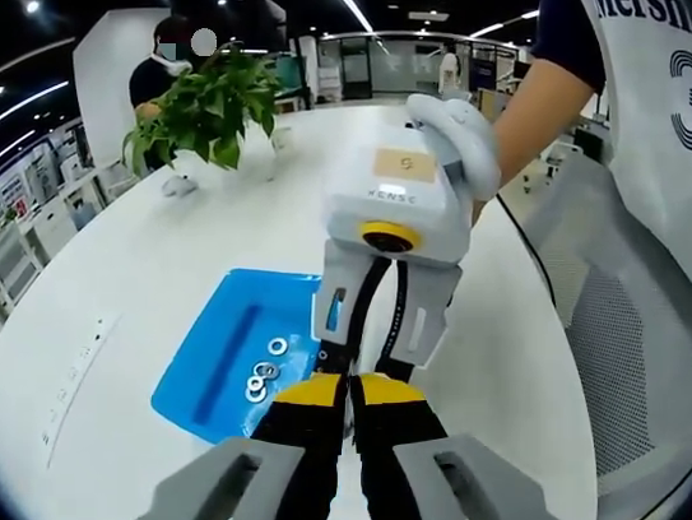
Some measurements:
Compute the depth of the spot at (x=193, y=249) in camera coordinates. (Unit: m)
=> about 0.403 metres
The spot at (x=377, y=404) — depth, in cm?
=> about 8.2 centimetres
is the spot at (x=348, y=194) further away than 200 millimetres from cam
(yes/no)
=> no
